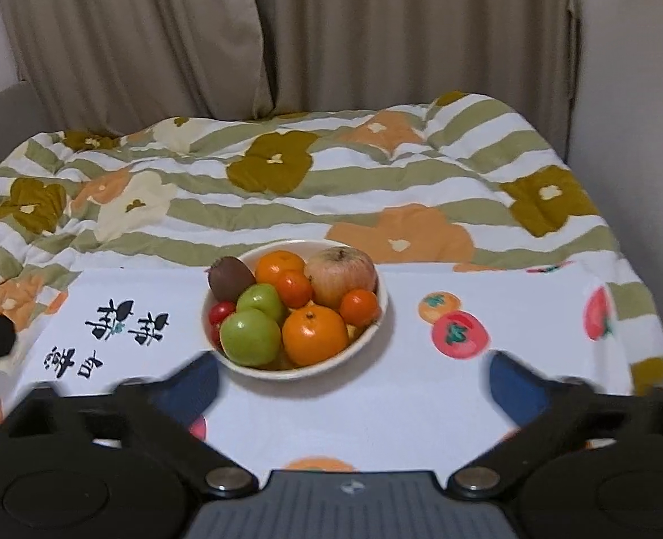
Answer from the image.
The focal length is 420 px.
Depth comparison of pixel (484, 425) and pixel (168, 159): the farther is pixel (168, 159).
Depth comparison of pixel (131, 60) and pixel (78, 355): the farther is pixel (131, 60).
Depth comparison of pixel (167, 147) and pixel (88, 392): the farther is pixel (167, 147).
